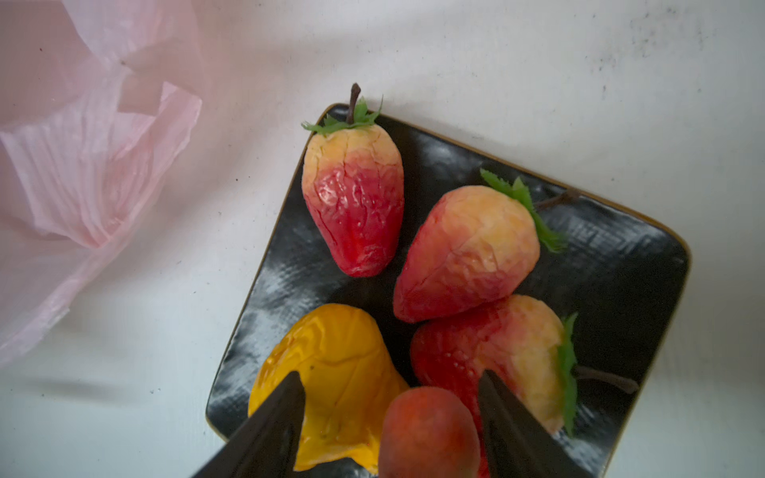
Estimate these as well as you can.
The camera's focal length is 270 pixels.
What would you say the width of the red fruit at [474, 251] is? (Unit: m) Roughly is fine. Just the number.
0.04
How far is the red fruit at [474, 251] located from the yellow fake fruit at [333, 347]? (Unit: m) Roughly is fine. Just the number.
0.07
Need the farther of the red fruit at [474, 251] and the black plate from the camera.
black plate
